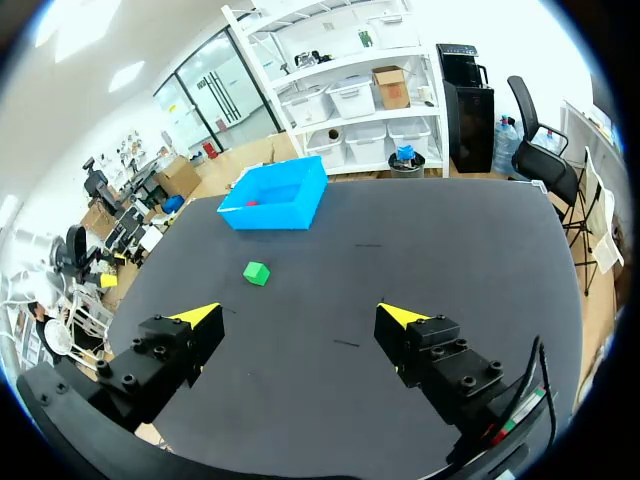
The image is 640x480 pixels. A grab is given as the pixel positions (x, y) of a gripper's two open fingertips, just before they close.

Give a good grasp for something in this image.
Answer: [[253, 291], [270, 262]]

